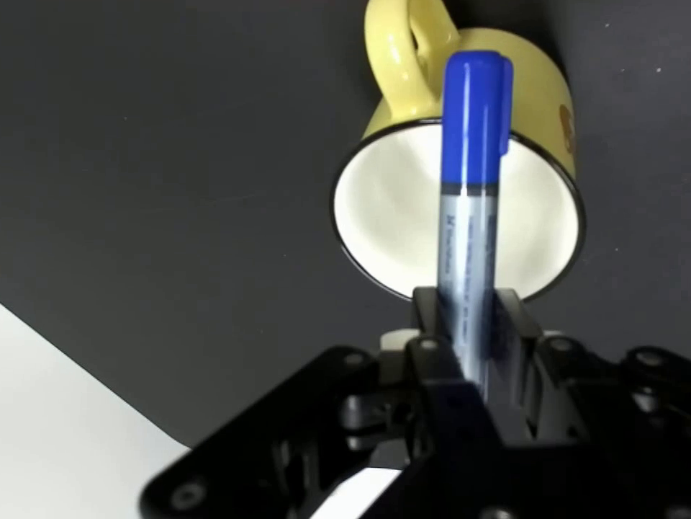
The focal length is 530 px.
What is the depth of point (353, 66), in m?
0.253
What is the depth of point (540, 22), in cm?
22.0
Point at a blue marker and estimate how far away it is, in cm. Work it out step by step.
Location: (480, 71)
Opposite edges: (440, 219), (496, 222)
Size in pixels = √((496 − 440)² + (222 − 219)²) = 56 px
Real size ≈ 1.6 cm
Depth = focal length × real size / size in pixels = 530 × 1.6 / 56 = 15.1 cm
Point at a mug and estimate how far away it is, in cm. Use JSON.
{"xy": [387, 182], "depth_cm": 19.7}
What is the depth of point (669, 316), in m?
0.325
